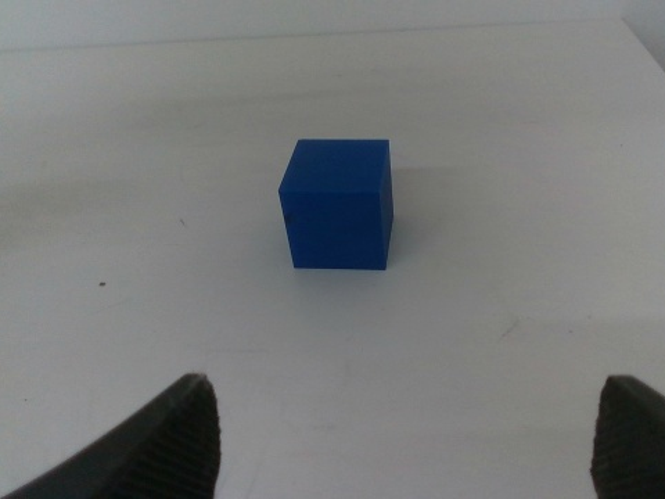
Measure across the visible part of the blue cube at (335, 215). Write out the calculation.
Real size ≈ 7.0 cm
Opposite edges: (335, 139), (335, 268)
Size in pixels = 268 - 139 = 129 px
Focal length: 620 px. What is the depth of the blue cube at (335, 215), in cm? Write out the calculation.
Depth = focal length * real size / size in pixels = 620 * 7.0 / 129 = 33.6 cm
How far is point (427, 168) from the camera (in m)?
0.411
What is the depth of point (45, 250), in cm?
36.9
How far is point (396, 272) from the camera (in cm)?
33.2
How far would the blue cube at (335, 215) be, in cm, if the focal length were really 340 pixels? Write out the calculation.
Depth = focal length * real size / size in pixels = 340 * 7.0 / 129 = 18.4 cm
